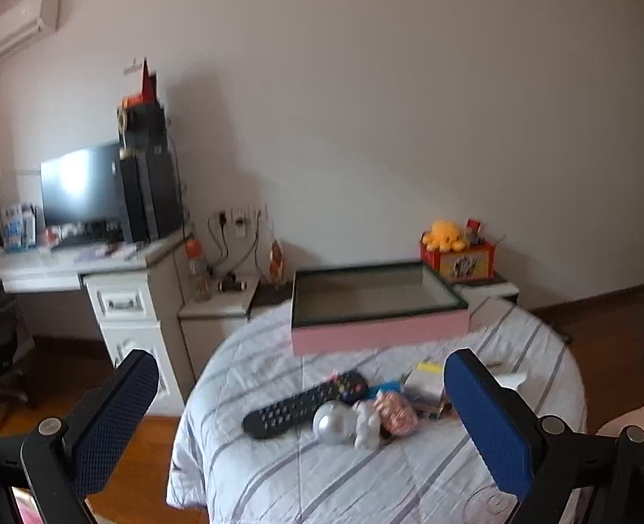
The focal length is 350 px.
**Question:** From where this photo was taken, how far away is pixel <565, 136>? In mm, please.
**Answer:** 1531mm.

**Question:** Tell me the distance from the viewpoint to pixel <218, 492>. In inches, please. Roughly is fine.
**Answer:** 12in.

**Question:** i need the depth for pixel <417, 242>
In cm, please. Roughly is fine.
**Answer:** 165cm.

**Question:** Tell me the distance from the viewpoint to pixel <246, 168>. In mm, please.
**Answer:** 1518mm.

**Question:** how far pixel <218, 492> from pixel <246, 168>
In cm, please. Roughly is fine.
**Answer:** 141cm.

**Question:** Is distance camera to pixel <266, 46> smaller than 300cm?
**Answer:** Yes.

